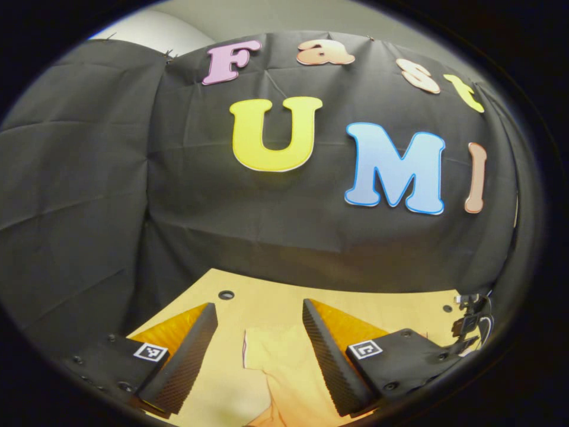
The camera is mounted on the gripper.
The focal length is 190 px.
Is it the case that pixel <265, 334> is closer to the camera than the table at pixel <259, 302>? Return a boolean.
true
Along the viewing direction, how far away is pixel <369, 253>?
Pixel <369, 253> sits about 64.1 cm away.
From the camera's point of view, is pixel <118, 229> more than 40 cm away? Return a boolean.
true
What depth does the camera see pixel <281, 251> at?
Looks like 70.8 cm.
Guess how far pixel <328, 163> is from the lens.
I'd say 64.1 cm.
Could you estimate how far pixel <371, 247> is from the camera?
Around 63.6 cm.
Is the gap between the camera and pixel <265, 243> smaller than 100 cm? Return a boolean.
true
